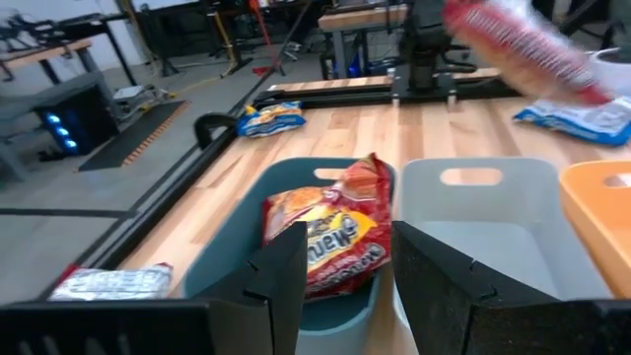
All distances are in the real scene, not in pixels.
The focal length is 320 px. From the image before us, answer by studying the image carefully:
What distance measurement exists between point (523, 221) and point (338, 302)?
0.211 meters

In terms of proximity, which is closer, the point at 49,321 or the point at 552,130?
the point at 49,321

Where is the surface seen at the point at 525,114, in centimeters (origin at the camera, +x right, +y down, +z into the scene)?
(32.9, -10.5, 50.4)

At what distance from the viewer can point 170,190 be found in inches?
19.20

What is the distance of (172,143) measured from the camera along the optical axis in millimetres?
2789

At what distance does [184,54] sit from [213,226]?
16.883 feet

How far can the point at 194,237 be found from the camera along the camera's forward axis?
1.351ft

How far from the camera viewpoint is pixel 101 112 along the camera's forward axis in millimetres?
3162

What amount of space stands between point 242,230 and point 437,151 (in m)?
0.318

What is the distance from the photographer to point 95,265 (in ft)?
1.245

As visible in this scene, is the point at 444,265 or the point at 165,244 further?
the point at 165,244

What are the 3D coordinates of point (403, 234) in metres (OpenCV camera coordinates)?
(0.025, 0.015, 0.093)

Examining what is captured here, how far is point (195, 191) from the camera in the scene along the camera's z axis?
1.646 ft

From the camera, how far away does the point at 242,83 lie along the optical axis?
12.239 feet

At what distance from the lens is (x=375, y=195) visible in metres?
0.280

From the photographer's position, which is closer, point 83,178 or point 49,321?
point 49,321

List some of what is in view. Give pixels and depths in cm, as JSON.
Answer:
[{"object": "black floor mat", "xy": [129, 139], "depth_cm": 306.5}]

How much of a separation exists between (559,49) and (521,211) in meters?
0.156
